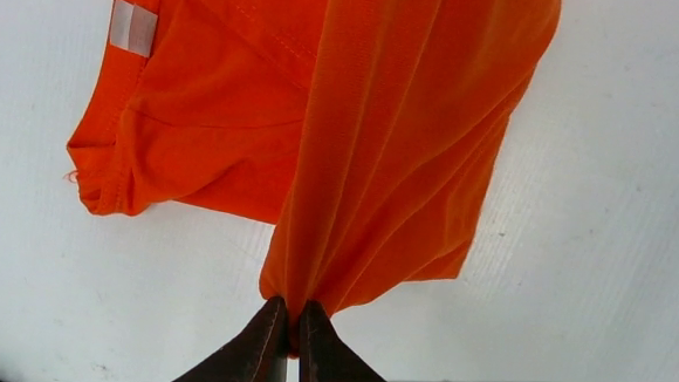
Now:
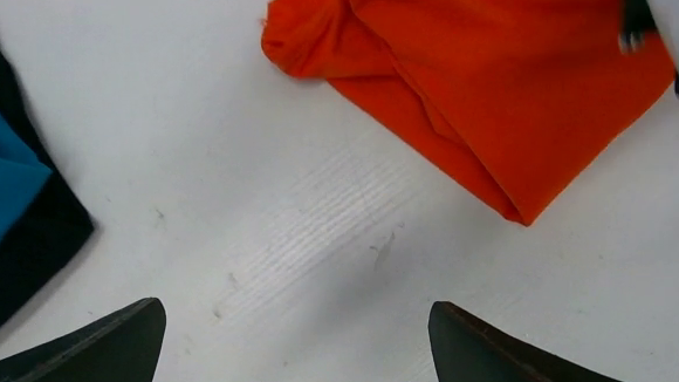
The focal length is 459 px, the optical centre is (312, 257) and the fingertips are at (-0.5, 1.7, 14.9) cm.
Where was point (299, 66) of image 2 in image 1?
[128, 202]
